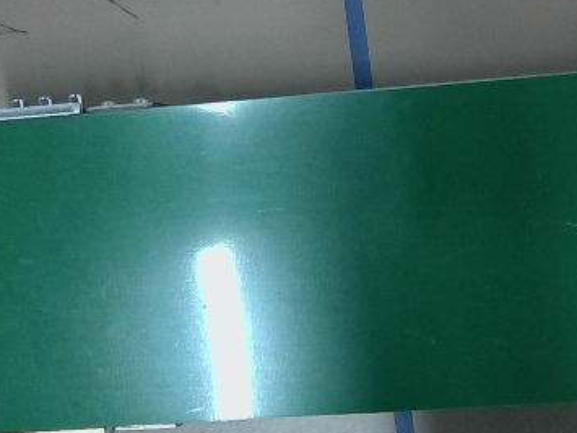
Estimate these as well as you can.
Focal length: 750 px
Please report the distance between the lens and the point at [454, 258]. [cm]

34.7 cm

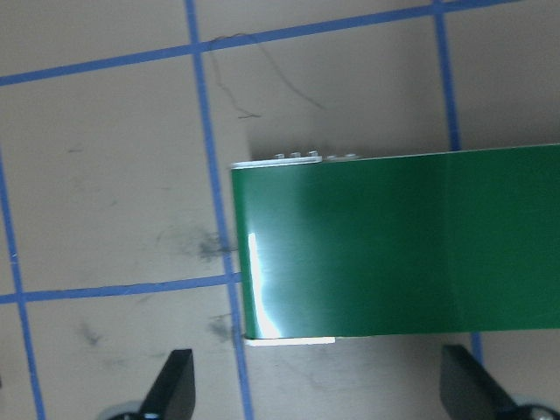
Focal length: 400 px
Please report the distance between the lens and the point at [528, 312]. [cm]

33.6 cm

